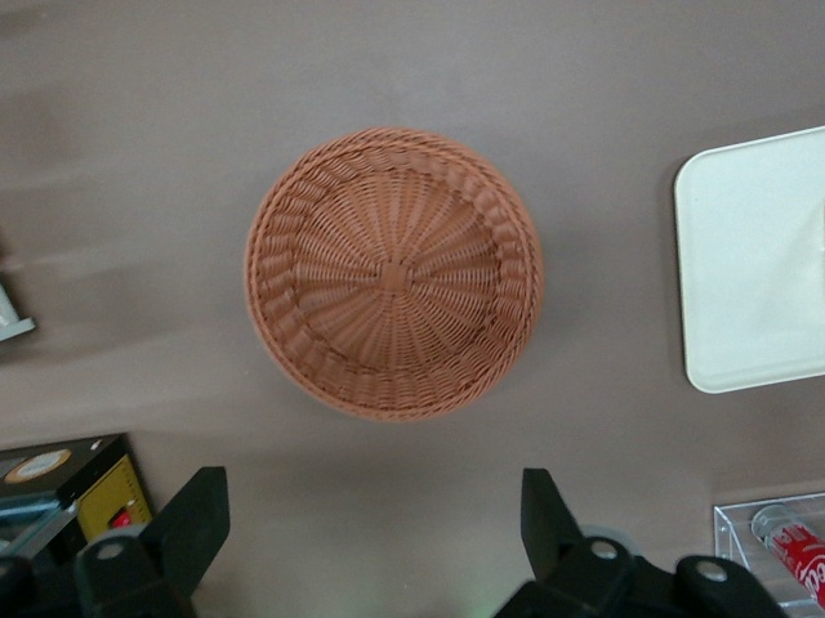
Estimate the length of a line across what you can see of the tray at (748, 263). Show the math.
True size ≈ 26.5 cm
Edges: (749, 142), (749, 386)
Size in pixels = 386 − 142 = 244 px
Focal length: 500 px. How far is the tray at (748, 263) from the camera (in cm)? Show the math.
Distance from the camera = focal length × true size ÷ size in pixels = 500 × 26.5 ÷ 244 = 54.3 cm
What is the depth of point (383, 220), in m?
0.516
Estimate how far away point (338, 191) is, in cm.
50.7
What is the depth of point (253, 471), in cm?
62.0
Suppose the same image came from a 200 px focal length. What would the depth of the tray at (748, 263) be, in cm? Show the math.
Distance from the camera = focal length × true size ÷ size in pixels = 200 × 26.5 ÷ 244 = 21.7 cm
